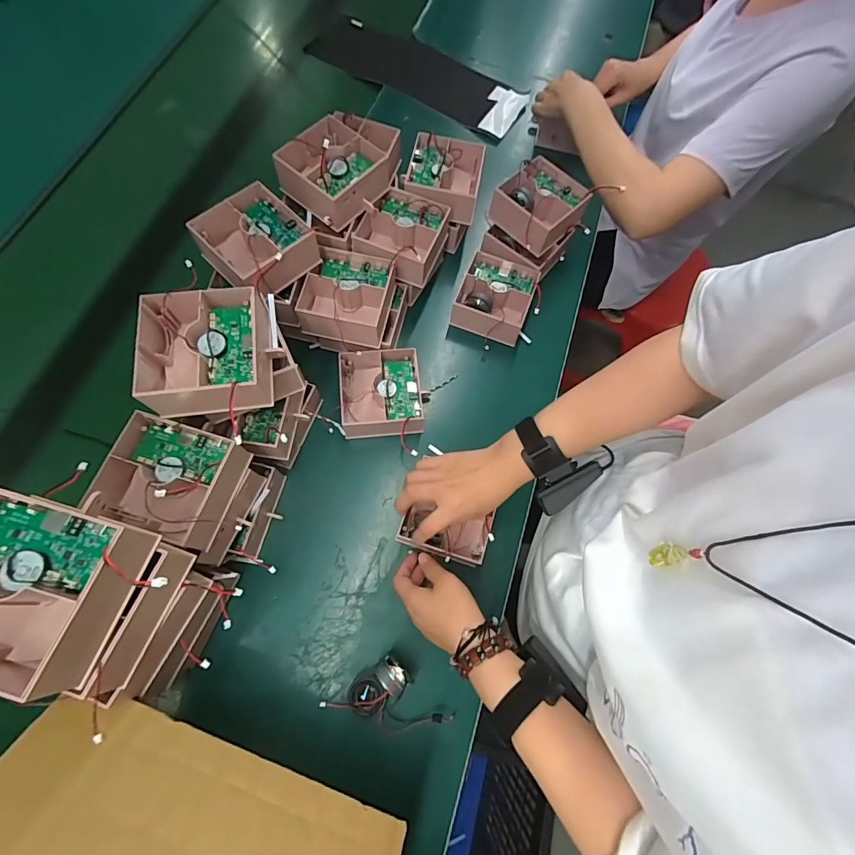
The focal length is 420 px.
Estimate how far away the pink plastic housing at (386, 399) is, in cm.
55.4
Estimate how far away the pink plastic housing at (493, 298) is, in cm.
62.2
